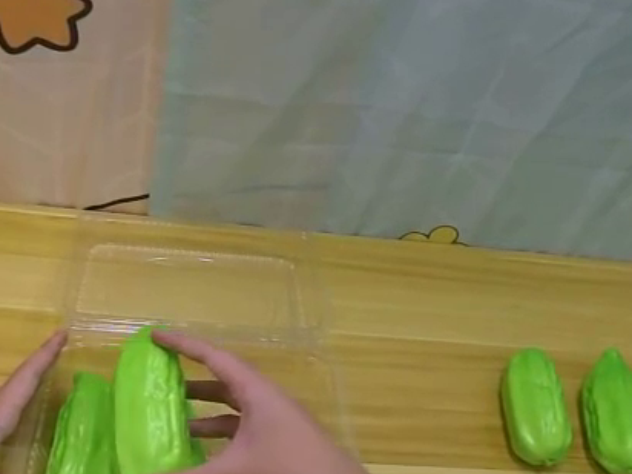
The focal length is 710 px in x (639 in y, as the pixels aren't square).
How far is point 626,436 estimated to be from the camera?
22.27 inches

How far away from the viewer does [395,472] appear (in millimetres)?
543

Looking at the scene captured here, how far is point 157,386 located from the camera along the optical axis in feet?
1.380

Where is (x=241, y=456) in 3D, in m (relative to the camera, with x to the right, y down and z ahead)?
(-0.040, 0.130, 0.373)

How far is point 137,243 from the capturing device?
66.9 centimetres

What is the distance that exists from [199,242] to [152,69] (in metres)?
0.183

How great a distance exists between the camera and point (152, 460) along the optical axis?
0.397 m

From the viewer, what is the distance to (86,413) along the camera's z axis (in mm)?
469

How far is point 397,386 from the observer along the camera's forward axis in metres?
0.606

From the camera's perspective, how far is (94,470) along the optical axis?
441 millimetres

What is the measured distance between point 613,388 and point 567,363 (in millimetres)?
68

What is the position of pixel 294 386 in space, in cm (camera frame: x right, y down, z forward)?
(-1.7, 13.0, 55.2)

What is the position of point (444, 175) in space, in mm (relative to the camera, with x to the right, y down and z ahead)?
(125, -66, 716)

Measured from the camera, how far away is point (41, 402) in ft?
1.545
